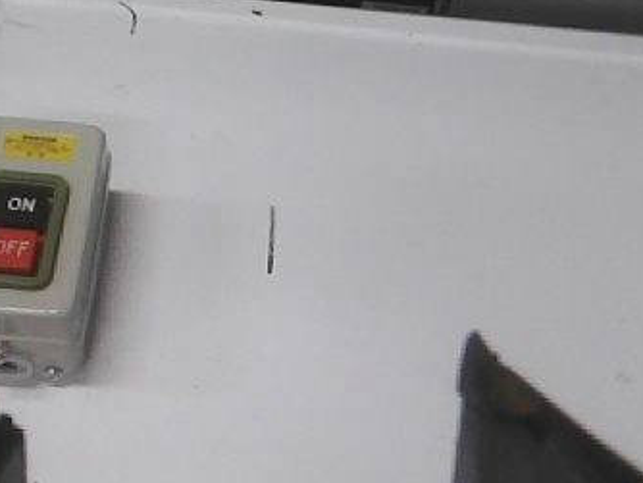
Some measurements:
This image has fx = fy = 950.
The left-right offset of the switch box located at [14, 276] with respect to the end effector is 3.1in left.
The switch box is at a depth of 13.5in.
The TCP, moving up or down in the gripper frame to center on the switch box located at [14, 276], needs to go 3.2in down.
